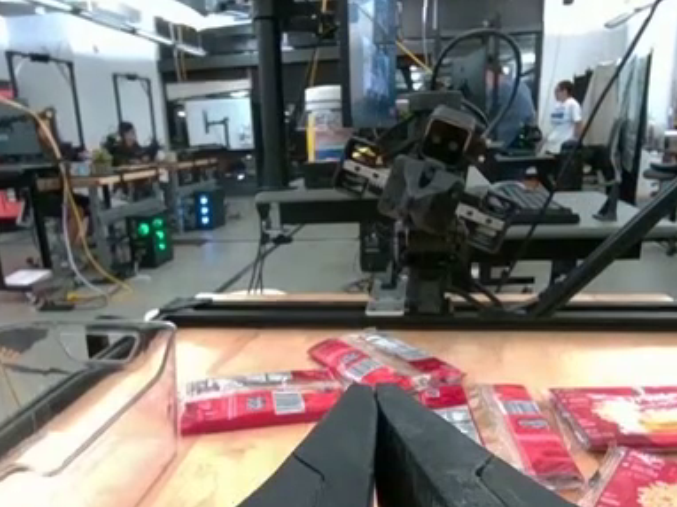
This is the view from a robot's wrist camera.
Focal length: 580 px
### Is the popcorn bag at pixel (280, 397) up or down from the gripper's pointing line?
down

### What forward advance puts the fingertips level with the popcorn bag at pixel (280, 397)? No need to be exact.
39 centimetres

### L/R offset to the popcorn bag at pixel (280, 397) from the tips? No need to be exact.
left 5 centimetres

